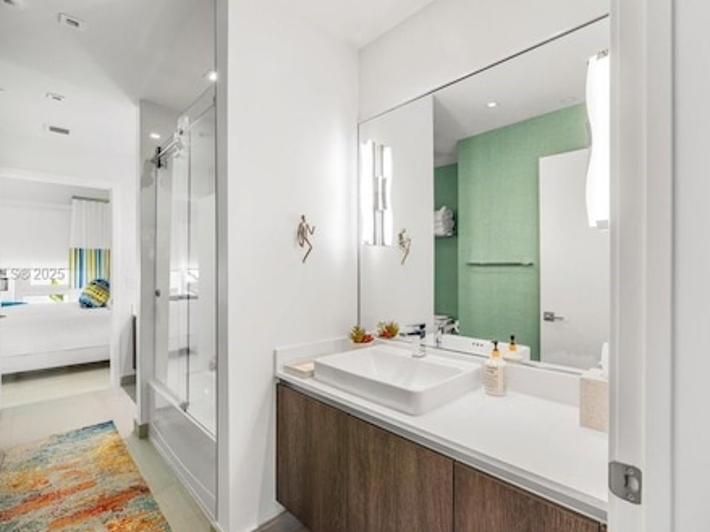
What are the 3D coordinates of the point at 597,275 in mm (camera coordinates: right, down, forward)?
(900, 38, 1377)

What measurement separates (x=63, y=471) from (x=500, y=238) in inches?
120

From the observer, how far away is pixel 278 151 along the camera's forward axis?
1939 mm

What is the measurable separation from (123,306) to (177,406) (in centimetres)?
235

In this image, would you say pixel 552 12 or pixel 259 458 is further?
pixel 259 458

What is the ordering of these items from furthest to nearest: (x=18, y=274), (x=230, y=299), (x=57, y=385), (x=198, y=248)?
(x=18, y=274) > (x=57, y=385) > (x=198, y=248) > (x=230, y=299)

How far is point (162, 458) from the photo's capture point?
272 centimetres

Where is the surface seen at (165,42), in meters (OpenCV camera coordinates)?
(-1.09, -1.29, 2.34)

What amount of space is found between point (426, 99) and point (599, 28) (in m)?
0.78

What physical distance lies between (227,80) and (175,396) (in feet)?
6.70

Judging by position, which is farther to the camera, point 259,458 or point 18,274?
point 18,274

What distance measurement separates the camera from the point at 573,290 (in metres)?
1.46

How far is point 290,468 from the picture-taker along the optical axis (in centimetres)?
181

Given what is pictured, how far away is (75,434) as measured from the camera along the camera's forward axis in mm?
3102

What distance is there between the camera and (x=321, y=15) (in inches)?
80.1

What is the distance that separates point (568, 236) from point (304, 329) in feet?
4.33

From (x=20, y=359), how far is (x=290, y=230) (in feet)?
14.4

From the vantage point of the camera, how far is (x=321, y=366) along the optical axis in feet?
5.78

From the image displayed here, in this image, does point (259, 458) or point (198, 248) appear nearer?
point (259, 458)

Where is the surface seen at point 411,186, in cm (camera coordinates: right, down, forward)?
(31, -42, 204)

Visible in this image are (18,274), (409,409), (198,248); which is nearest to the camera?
(409,409)

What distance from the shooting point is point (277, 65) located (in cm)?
194

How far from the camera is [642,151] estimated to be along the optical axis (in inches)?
24.5
